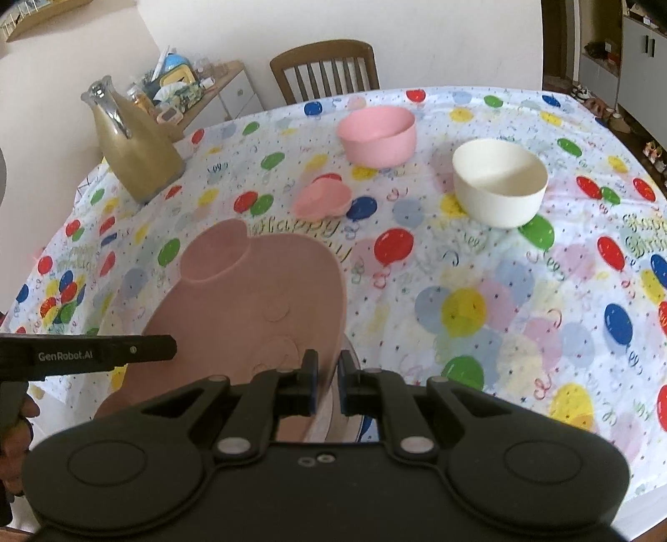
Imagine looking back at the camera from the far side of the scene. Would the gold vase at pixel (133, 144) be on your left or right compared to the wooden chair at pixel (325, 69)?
Right

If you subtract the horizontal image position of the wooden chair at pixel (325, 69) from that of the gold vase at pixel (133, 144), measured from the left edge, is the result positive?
No

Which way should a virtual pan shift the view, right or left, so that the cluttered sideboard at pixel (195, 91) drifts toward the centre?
Left

